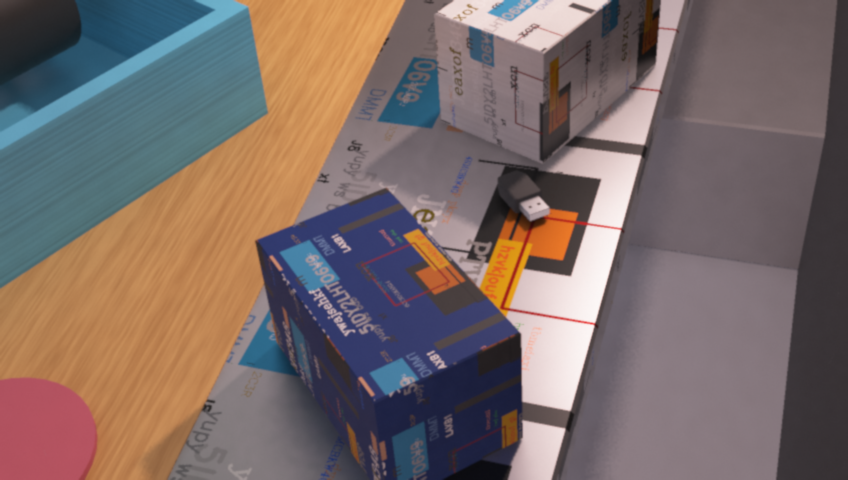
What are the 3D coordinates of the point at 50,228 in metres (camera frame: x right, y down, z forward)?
(-0.201, -0.006, 0.622)

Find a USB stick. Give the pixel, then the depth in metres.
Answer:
(522, 195), 0.627 metres

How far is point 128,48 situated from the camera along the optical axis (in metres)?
0.765

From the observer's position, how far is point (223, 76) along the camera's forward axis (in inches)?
26.62

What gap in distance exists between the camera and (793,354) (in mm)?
1510

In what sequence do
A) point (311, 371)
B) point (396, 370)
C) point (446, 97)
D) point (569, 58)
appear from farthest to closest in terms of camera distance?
point (446, 97) > point (569, 58) > point (311, 371) > point (396, 370)

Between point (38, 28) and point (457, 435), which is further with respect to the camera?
point (38, 28)

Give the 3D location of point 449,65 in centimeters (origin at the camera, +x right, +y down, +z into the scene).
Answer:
(1.5, -10.1, 66.8)

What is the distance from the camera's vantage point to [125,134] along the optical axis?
0.636 meters

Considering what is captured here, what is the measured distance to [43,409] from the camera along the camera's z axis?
540mm

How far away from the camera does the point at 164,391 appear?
549mm

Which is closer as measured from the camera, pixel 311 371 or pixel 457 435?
pixel 457 435

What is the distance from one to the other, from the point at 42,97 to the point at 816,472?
0.652m

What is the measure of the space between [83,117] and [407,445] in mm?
265

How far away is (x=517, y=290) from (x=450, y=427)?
123 millimetres

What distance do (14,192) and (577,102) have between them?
0.312m

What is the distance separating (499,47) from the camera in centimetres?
63.3

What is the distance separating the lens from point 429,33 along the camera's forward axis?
779 millimetres
